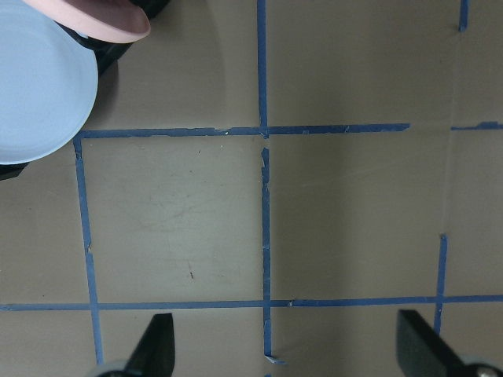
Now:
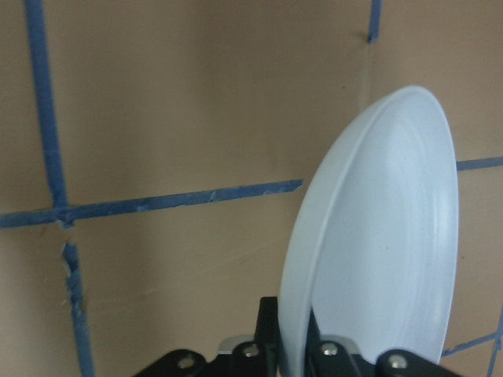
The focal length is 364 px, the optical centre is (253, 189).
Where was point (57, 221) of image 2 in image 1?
[261, 134]
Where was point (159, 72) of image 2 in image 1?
[322, 53]
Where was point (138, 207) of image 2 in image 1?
[303, 131]
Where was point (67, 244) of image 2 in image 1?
[264, 148]
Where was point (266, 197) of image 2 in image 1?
[382, 133]
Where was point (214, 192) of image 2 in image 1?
[348, 126]
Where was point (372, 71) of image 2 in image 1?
[463, 50]
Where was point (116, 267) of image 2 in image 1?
[287, 166]
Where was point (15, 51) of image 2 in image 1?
[254, 44]
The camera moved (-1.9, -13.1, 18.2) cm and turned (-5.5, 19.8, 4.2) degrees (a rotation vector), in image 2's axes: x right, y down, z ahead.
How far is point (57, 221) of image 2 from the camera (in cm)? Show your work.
In image 1: (261, 134)
Lens distortion: small
Corrected for the turn = (261, 134) rotated by (5.5, -19.8, -4.2) degrees = (124, 97)
Shift in y = 97 − 221 = -124 px
Pixels from centre = 97 − 189 = -92 px
Depth = (focal length × move down − pixels from centre × move ahead) / shift = (364 × (-13.1) − (-92) × 18.2) / (-124) = (-4768.4 − (-1674.4)) / (-124) = -3094 / (-124) = 25.0 cm
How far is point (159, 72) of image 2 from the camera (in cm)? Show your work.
In image 1: (322, 53)
Lens distortion: small
Corrected for the turn = (322, 53) rotated by (5.5, -19.8, -4.2) degrees = (183, 11)
Shift in y = 11 − 72 = -61 px
Pixels from centre = 11 − 189 = -178 px
Depth = (focal length × move down − pixels from centre × move ahead) / shift = (364 × (-13.1) − (-178) × 18.2) / (-61) = (-4768.4 − (-3239.6)) / (-61) = -1528.8 / (-61) = 25.1 cm
